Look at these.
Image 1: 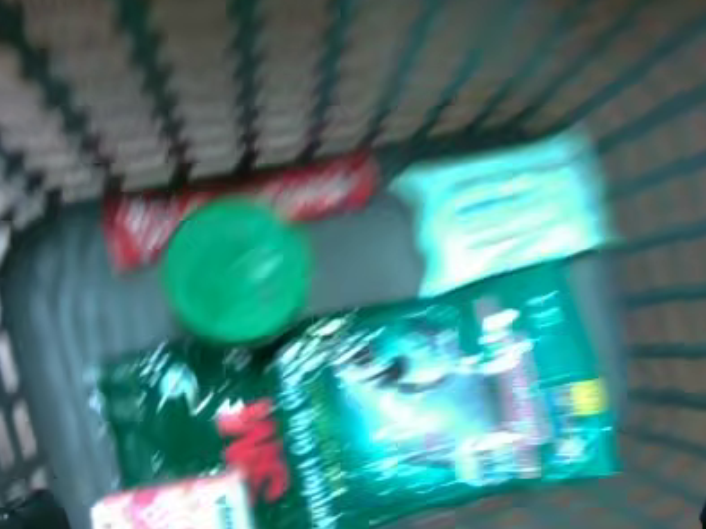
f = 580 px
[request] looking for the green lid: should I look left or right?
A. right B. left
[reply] B
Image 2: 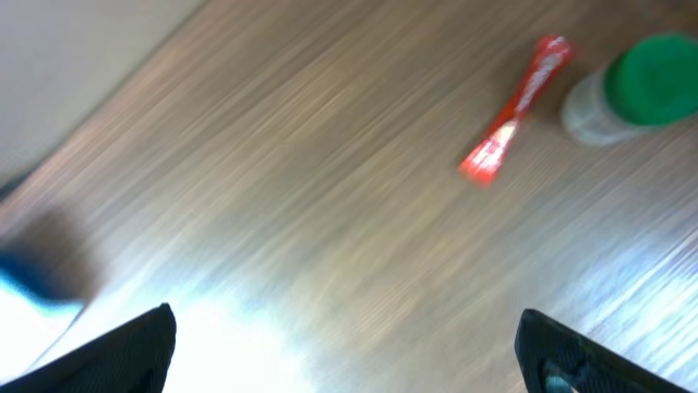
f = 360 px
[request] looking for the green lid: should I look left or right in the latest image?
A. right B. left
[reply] A
